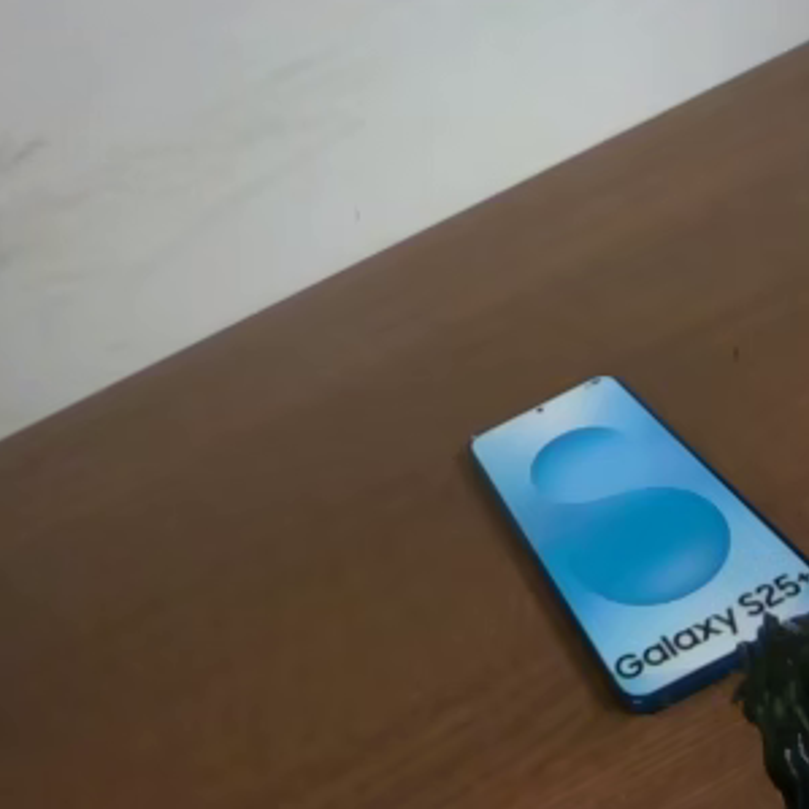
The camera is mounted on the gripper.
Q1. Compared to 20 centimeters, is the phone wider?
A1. no

